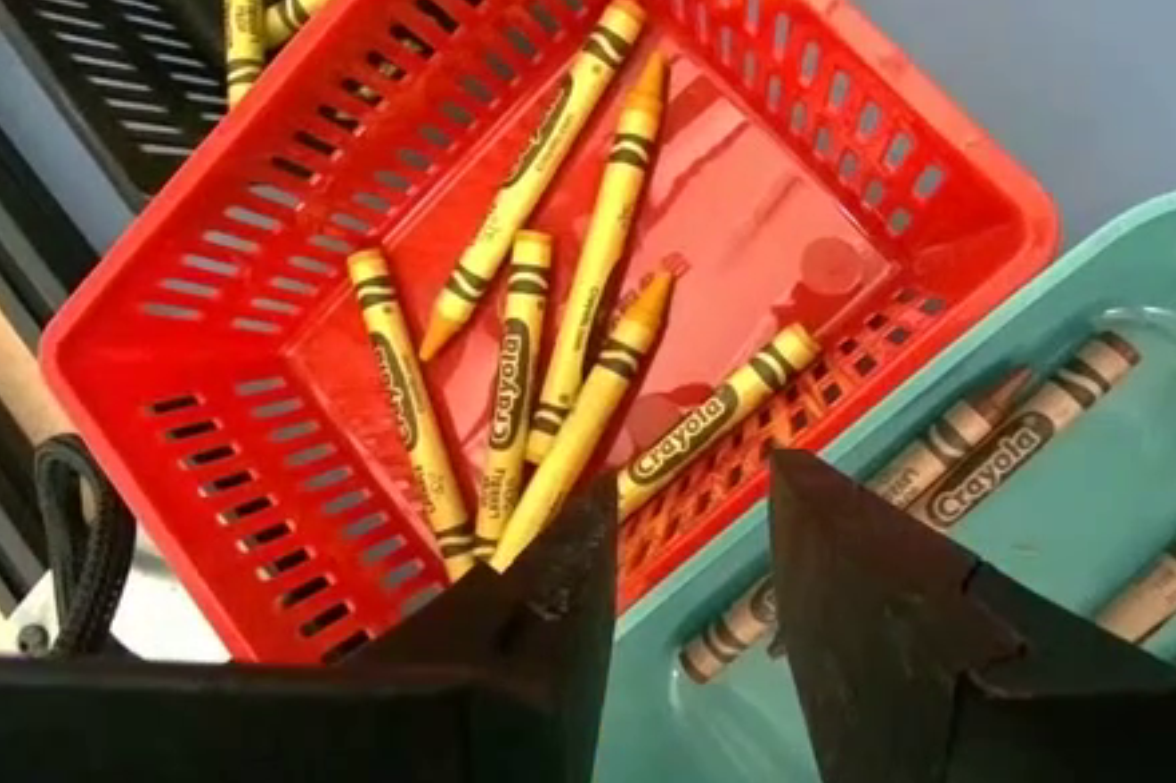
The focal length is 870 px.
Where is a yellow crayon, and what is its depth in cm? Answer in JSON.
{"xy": [597, 62], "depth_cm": 18.4}
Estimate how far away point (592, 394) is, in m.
0.182
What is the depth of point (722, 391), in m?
0.177
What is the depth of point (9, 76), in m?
0.247
